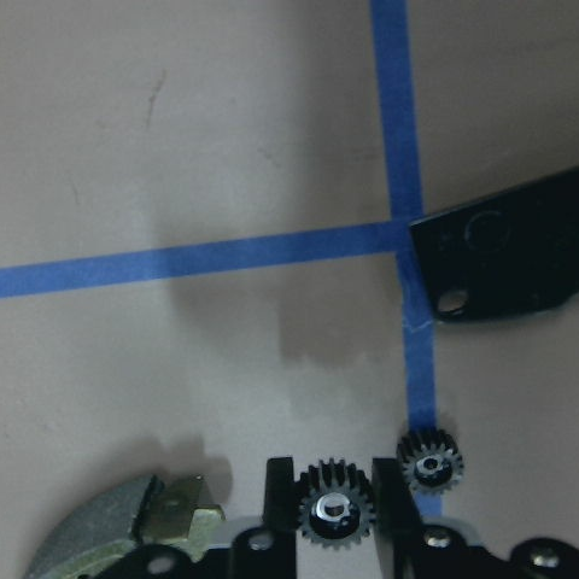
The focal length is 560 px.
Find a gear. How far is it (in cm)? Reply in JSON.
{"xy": [335, 506], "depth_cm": 14.0}
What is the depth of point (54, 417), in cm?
19.7
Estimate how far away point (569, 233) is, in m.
0.165
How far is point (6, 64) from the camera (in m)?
0.161
